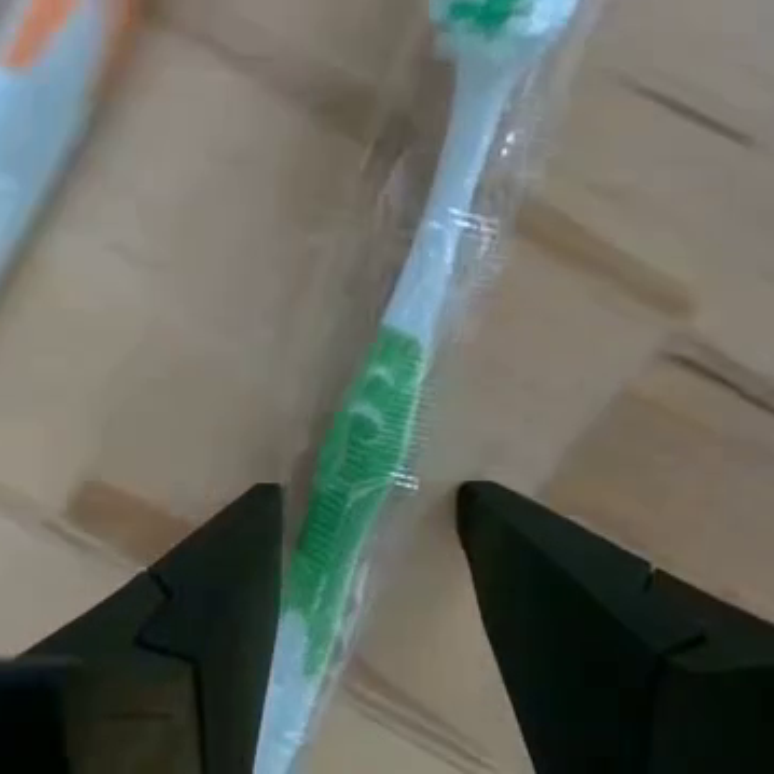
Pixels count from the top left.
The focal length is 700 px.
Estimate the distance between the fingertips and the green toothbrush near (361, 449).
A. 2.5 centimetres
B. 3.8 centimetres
A. 2.5 centimetres
